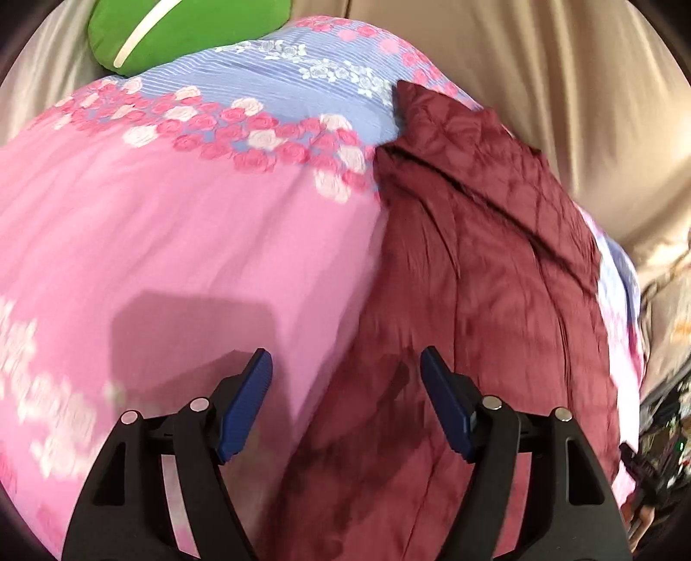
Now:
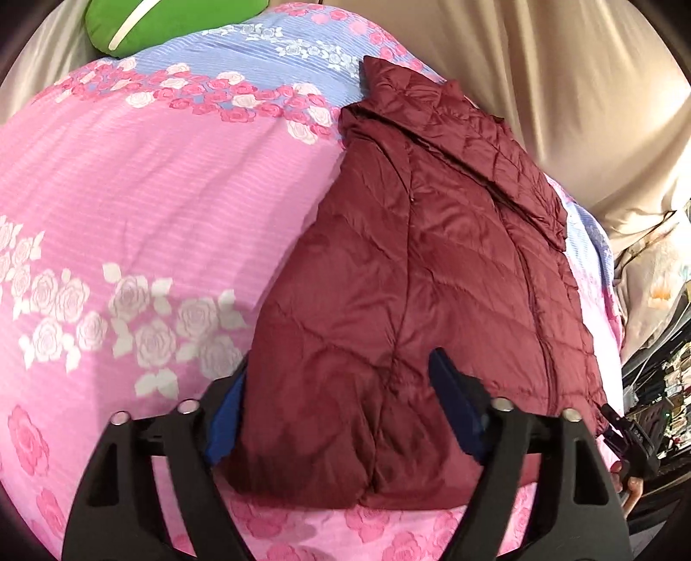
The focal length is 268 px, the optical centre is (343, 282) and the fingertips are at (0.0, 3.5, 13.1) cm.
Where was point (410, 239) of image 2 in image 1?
[457, 335]
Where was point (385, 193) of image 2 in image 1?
[431, 273]
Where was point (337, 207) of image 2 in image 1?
[381, 317]
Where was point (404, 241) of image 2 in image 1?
[451, 339]
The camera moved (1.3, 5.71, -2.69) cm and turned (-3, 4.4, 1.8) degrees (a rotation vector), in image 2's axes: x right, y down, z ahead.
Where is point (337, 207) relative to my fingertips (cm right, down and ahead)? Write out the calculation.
Same point in image 1: (381, 317)
Lens distortion: small
With the camera's turn undone = (381, 317) rotated by (3, -4.4, -1.8) degrees = (361, 302)
Disparity in y = 302 - 207 = 95 px
Pixels from centre = 302 - 282 = 20 px
Depth = (focal length * move down - pixels from centre * move ahead) / disparity = (268 * 5.71 - 20 * (-2.69)) / 95 = (1530.28 - (-53.8)) / 95 = 1584.08 / 95 = 16.7 cm
Right of the camera ≈ -0.4 cm
Down from the camera ≈ -4.8 cm
From the fingertips = (right, down, depth) - fingertips = (-0.4, -4.8, 16.7) - (0.0, 3.5, 13.1) = (-0.4, -8.3, 3.6) cm
Between the fingers? no
